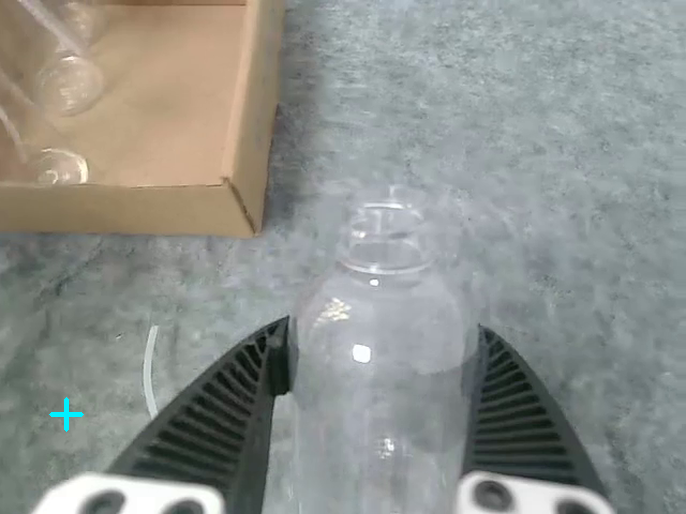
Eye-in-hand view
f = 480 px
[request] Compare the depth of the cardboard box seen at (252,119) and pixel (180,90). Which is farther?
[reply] pixel (180,90)
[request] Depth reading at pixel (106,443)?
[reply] 20.9 cm
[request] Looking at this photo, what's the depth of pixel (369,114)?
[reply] 27.3 cm
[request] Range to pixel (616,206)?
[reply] 24.7 cm
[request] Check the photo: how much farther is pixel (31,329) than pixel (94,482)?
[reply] 15.4 cm
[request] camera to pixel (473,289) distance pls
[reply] 23.3 cm
